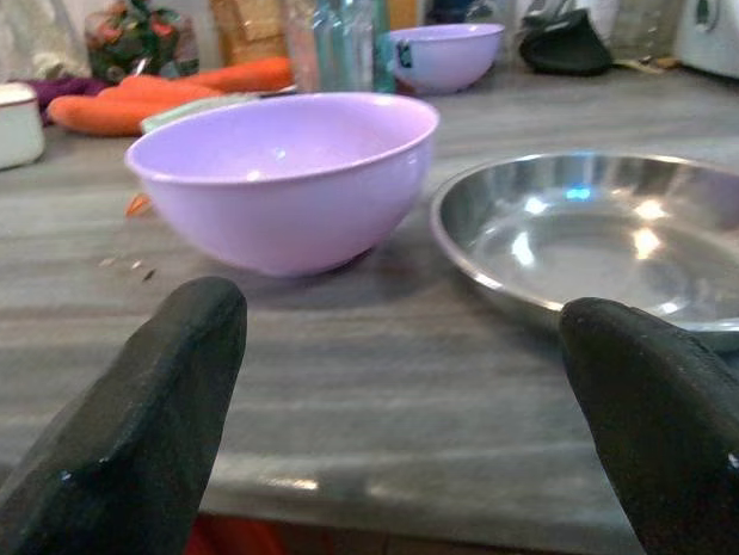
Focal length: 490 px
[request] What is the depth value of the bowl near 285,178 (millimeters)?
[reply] 170 mm
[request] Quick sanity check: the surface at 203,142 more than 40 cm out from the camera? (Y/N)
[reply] N
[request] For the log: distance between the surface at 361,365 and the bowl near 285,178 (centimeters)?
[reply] 7.3 cm
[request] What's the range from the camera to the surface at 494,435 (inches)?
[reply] 5.9 in
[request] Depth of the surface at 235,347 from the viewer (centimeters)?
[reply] 9.3 cm
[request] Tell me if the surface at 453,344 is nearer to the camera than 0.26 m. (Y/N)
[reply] Y
